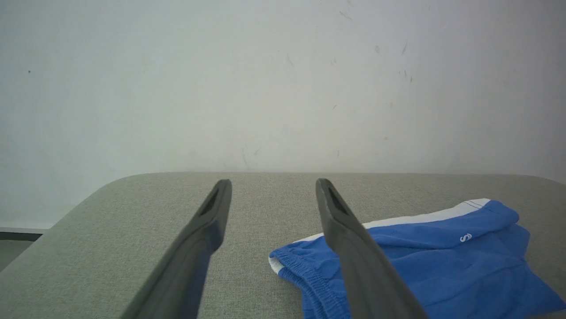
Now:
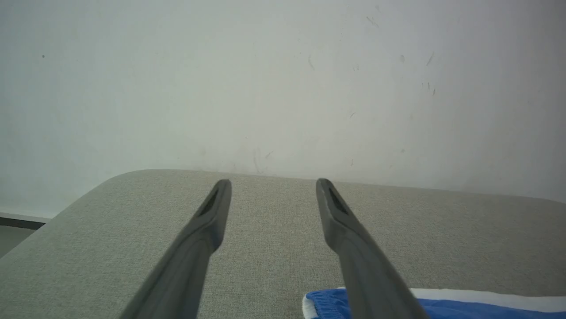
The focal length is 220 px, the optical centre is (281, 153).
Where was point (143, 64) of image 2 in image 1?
[127, 72]
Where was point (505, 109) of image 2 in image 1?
[480, 92]
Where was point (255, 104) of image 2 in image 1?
[239, 103]
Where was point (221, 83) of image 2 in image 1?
[205, 85]
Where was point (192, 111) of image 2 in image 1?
[178, 115]
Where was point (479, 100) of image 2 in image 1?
[455, 85]
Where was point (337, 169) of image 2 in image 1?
[323, 161]
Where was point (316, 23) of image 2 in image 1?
[292, 21]
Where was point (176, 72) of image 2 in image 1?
[160, 78]
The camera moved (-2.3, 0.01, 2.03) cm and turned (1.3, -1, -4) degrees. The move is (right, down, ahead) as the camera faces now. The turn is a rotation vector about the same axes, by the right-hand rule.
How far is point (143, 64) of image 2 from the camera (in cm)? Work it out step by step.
Same point in image 1: (127, 72)
Lens distortion: small
Without the rotation = (127, 72) rotated by (-1.3, 1, 4) degrees = (140, 68)
Parallax in y = 68 - 64 = 4 px, too small to triangulate
Estimated depth ~ 51.0 cm
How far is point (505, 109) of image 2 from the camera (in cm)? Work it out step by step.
Same point in image 1: (480, 92)
Lens distortion: too large to triangulate
Estimated depth ~ 51.8 cm
